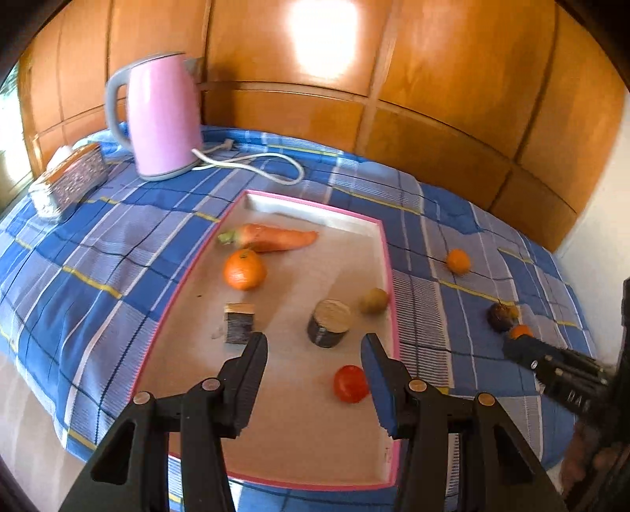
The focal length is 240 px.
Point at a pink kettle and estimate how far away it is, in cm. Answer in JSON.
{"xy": [162, 109], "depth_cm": 27.0}
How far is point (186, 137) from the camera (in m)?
0.335
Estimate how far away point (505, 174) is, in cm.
41.8
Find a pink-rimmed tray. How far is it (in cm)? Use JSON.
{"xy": [302, 438], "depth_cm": 14.7}
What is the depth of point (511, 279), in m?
0.308
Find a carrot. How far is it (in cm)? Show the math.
Pixel: (256, 237)
Endpoints: (266, 252), (269, 226)
Apparent span = √((269 − 266)² + (252 − 226)²) = 26 px
Actual span ≈ 2.7 cm
Distance = focal length × actual span ÷ apparent span = 240 × 2.7 ÷ 26 = 24.9 cm
